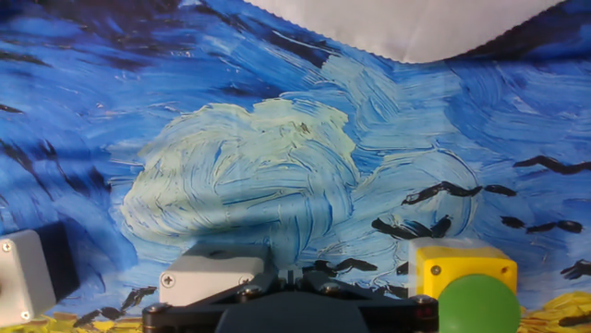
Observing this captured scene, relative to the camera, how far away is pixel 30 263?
348 mm

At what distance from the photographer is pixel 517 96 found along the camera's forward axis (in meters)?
0.37

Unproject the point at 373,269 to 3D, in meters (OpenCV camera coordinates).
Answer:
(0.070, 0.099, 0.389)

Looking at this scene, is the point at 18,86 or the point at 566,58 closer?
the point at 566,58

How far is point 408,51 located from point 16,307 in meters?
0.39

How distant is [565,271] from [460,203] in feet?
0.38

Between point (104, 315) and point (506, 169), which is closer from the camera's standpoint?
point (506, 169)

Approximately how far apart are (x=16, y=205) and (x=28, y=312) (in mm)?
115

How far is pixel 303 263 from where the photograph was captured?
39.2 cm

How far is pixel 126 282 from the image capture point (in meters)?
0.40

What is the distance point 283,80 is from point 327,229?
14.3 cm

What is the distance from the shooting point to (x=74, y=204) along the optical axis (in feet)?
1.31

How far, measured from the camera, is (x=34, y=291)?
34.7 cm

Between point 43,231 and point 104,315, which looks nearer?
point 43,231

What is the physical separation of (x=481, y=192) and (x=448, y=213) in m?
0.03

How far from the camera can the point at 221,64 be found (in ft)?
1.25

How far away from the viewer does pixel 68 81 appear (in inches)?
15.36

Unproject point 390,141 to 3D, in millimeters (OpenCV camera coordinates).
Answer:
(84, -19, 380)

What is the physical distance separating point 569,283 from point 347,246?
0.668 feet

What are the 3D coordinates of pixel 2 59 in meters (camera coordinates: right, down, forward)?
(-0.278, -0.097, 0.391)

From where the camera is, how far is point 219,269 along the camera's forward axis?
32.1 cm
